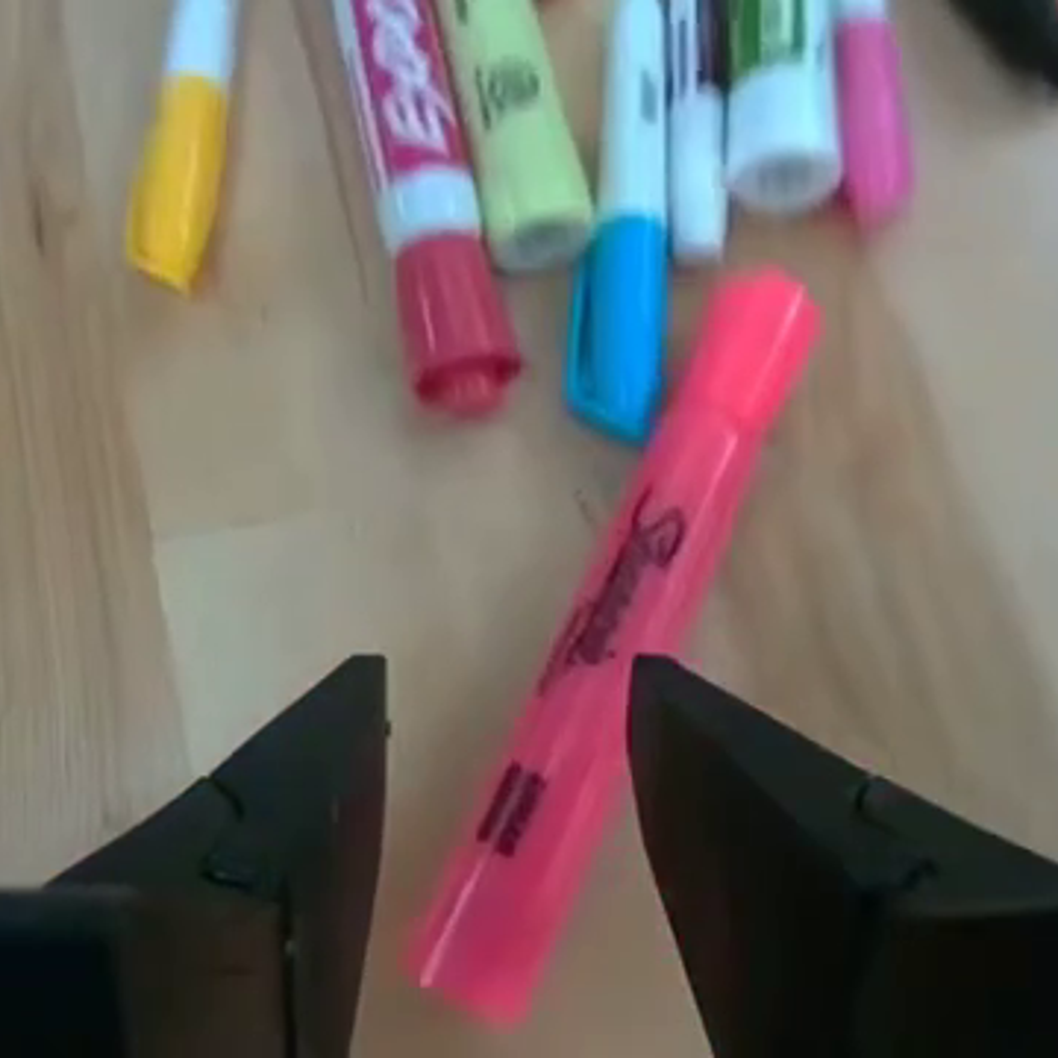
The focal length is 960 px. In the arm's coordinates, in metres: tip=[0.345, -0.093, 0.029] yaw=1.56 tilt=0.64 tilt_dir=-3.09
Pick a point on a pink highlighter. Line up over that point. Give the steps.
Pink highlighter: pixel (553, 794)
Where the gripper would land: (508, 727)
Error right in the image ≈ 0.006 m
Error up in the image ≈ -0.009 m
Image right, in the arm's axes = (cos(yaw), sin(yaw)) = (cos(1.56), sin(1.56)) = (0.011, 1.000)
Image up, in the arm's axes = (-sin(yaw), cos(yaw)) = (-1.000, 0.011)
Move = error right · image right + error up · image up = 0.006 · (0.011, 1.000) + (-0.009) · (-1.000, 0.011) = (0.009, 0.006) m
New position = tip + move = (0.345, -0.093) + (0.009, 0.006) = (0.354, -0.087) m
Length of the move = √(0.009² + 0.006²) = 0.011 m
Already lined up (within 0.02 m)? 0.011 < 0.02, so yes
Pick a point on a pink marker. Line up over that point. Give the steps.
Pink marker: pixel (451, 307)
Where the gripper would land: (508, 727)
Error right in the image ≈ -0.007 m
Error up in the image ≈ 0.065 m
Image right, in the arm's axes = (cos(yaw), sin(yaw)) = (cos(1.56), sin(1.56)) = (0.011, 1.000)
Image up, in the arm's axes = (-sin(yaw), cos(yaw)) = (-1.000, 0.011)
Move = error right · image right + error up · image up = -0.007 · (0.011, 1.000) + 0.065 · (-1.000, 0.011) = (-0.065, -0.006) m
New position = tip + move = (0.345, -0.093) + (-0.065, -0.006) = (0.280, -0.099) m
Length of the move = √((-0.065)² + (-0.006)²) = 0.065 m
Already lined up (within 0.02 m)? 0.065 ≥ 0.02, so no
